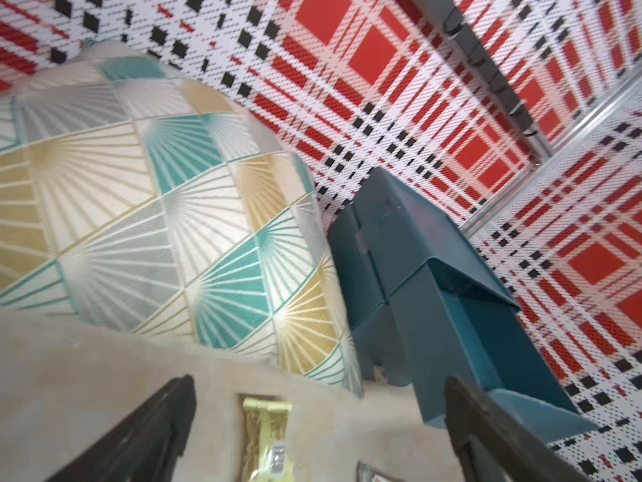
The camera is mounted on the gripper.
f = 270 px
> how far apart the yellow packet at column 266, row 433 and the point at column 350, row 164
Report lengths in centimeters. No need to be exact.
Approx. 54 cm
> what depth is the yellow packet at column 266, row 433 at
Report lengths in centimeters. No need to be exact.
Approx. 26 cm
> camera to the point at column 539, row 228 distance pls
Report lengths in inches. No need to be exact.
Approx. 29 in
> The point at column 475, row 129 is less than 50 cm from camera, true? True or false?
False
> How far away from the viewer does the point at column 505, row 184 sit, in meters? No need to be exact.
Approx. 0.79 m
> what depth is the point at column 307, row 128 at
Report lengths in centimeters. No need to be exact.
Approx. 57 cm
